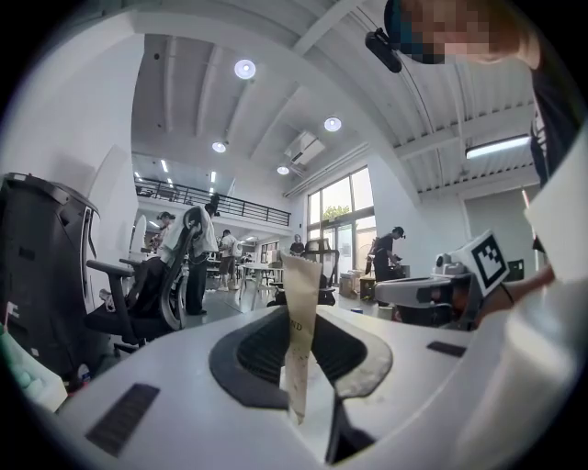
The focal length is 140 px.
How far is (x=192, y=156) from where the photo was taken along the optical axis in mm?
4453

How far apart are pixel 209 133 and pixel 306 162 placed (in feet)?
14.01

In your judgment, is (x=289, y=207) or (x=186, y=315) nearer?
(x=186, y=315)

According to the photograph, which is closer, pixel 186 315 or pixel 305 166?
pixel 186 315

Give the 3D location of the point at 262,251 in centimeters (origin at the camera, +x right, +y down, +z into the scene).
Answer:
(-181.4, 91.0, 741.8)

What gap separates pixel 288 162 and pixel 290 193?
4.764ft

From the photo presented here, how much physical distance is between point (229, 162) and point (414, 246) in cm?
721.3

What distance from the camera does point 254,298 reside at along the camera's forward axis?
1907 mm

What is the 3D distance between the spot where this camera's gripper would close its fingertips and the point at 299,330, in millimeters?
27

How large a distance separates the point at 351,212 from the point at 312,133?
3249 mm

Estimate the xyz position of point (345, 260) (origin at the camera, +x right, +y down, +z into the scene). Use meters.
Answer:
(1.742, 0.861, 4.582)

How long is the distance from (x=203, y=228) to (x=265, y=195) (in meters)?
5.74

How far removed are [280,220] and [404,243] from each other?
194.67 inches

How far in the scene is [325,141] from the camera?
182.33 inches

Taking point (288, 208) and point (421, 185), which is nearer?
point (421, 185)

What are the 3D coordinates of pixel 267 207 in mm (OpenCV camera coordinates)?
(-1255, -1295, 6138)

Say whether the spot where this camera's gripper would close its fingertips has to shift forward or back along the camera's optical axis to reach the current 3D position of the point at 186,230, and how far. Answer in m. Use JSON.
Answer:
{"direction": "forward", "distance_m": 0.560}

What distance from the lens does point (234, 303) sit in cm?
233.5

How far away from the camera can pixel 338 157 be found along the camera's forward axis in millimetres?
4364

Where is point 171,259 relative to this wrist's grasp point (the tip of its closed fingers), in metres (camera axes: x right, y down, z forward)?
(-0.727, 0.086, 0.528)

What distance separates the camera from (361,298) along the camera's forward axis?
3156 millimetres

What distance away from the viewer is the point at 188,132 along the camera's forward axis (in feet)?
13.12

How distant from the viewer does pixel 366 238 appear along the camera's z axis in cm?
412.4

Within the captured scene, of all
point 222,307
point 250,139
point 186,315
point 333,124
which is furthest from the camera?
point 250,139

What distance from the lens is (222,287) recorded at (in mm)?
3275

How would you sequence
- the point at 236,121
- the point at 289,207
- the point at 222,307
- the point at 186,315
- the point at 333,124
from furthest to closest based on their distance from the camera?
1. the point at 289,207
2. the point at 236,121
3. the point at 333,124
4. the point at 222,307
5. the point at 186,315

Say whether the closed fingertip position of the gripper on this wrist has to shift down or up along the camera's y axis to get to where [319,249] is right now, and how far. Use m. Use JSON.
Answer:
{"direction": "down", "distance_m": 0.110}
